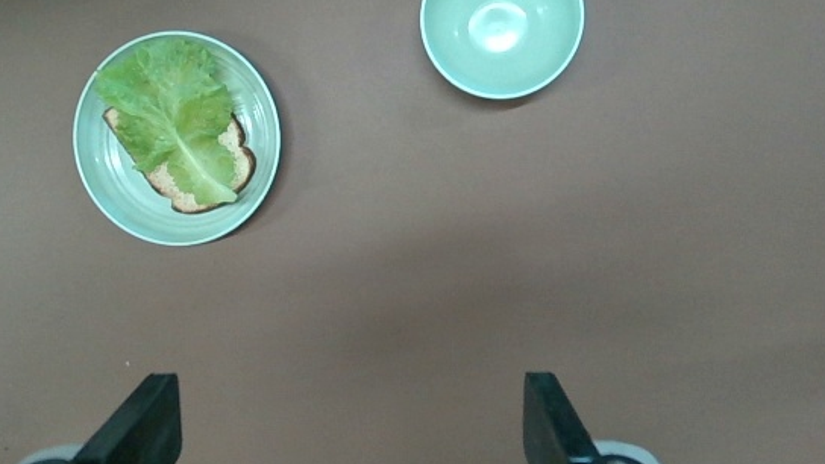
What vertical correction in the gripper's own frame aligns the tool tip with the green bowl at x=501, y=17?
For the arm to point straight at the green bowl at x=501, y=17, its up/down shift in the end effector's frame is 6 inches up.
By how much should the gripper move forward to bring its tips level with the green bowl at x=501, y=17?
The gripper's remaining advance to be level with the green bowl at x=501, y=17 is 15 inches.
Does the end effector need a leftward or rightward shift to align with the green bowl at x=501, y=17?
In the photo, the green bowl at x=501, y=17 is found to the right of the gripper.
